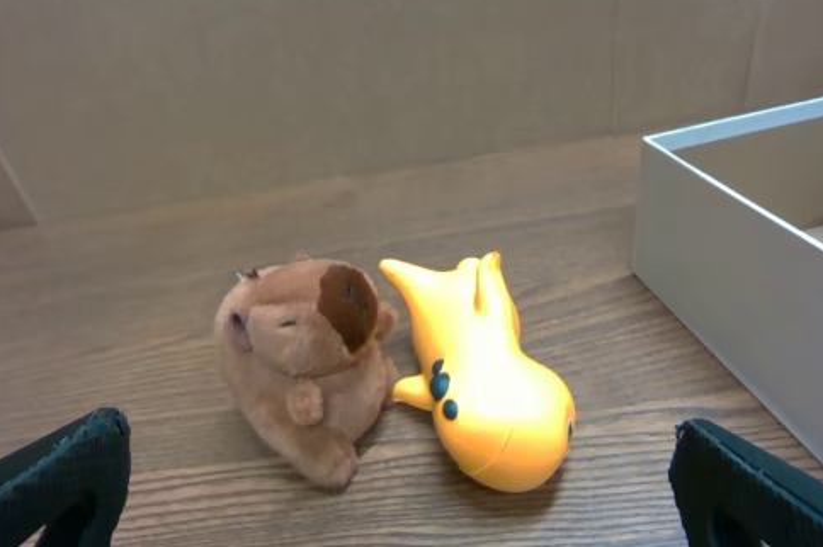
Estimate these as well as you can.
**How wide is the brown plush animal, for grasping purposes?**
0.101 metres

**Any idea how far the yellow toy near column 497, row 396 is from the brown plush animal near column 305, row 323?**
0.090 metres

